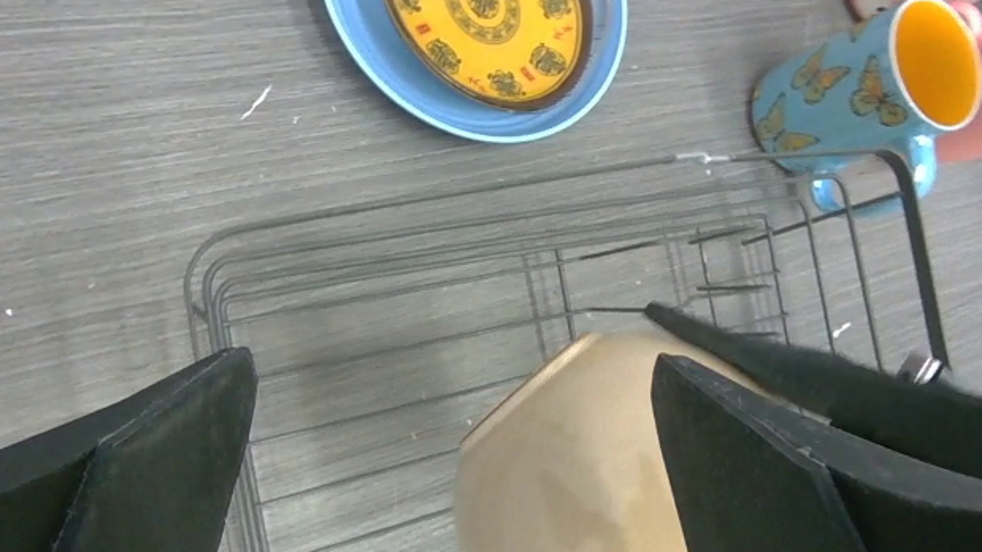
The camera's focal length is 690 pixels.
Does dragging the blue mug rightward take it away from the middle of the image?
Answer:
Yes
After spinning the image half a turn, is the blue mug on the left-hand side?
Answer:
Yes
